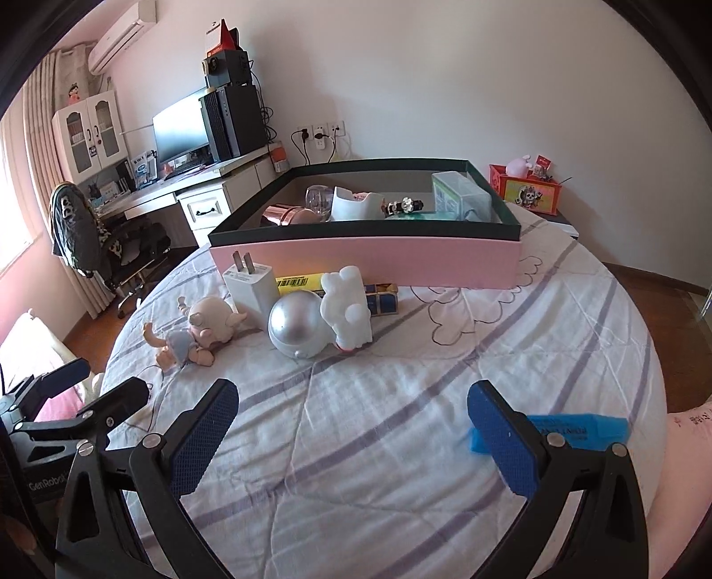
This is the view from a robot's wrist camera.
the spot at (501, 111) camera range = 92.1 cm
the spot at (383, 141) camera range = 118.8 cm
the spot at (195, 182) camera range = 95.8 cm
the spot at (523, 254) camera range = 24.2 cm
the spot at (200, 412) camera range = 8.0 cm
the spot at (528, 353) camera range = 15.6 cm
